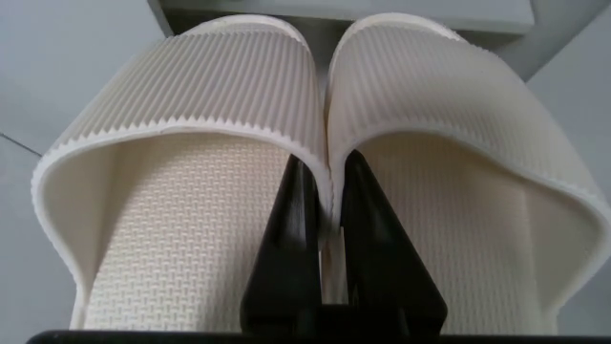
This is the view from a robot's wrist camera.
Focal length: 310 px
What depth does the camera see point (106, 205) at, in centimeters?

Looks like 13.8 centimeters.

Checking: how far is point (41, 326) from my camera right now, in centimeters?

I'd estimate 54.2 centimeters.

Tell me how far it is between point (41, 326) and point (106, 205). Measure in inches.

Straight line: 23.7 inches.

